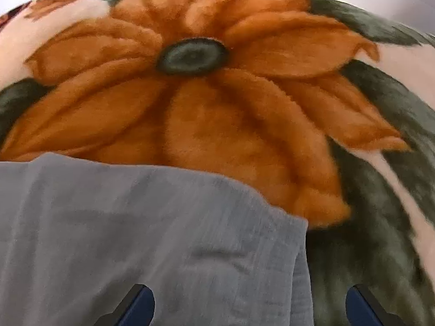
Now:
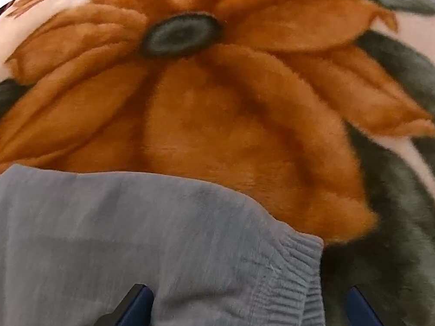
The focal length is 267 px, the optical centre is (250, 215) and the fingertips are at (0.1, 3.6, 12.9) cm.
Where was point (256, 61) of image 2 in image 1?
[257, 84]
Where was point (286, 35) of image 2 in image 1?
[282, 63]
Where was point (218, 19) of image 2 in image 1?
[225, 45]
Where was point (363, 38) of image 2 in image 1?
[347, 66]
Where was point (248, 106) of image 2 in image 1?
[250, 122]
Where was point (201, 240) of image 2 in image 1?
[218, 214]
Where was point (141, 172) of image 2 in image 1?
[165, 165]
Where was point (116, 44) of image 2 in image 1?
[134, 59]
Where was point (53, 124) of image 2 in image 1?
[77, 123]
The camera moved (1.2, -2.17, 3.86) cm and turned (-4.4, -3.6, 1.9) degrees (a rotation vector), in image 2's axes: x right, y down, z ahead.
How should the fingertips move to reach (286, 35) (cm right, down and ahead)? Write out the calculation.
Match in image 1: (282, 63)
Lens distortion: too large to triangulate
Depth ~ 21.3 cm
Right of the camera ~ 3.4 cm
Down from the camera ~ -17.3 cm
From the fingertips = (right, down, depth) - fingertips = (3.4, -17.3, 21.3) - (0.1, 3.6, 12.9) = (3.3, -20.9, 8.4) cm
If I closed now, would that point be between the fingertips? no
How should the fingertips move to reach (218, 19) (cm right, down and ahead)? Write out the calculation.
Match in image 1: (225, 45)
Lens distortion: large, but it has little effect on this depth
Corrected for the turn = (225, 45) rotated by (4.4, 3.6, -1.9) degrees = (235, 16)
Shift in x = 235 - 218 = 17 px
Pixels from centre = 235 - 250 = -15 px
Depth = (focal length * move right - pixels from centre * move ahead) / shift = (267 * 1.2 - (-15) * 3.86) / 17 = (320.4 - (-57.9)) / 17 = 378.3 / 17 = 22.3 cm
Right of the camera ~ -3.4 cm
Down from the camera ~ -20.5 cm
From the fingertips = (right, down, depth) - fingertips = (-3.4, -20.5, 22.3) - (0.1, 3.6, 12.9) = (-3.5, -24.1, 9.4) cm
If I closed now, would that point be between the fingertips? no
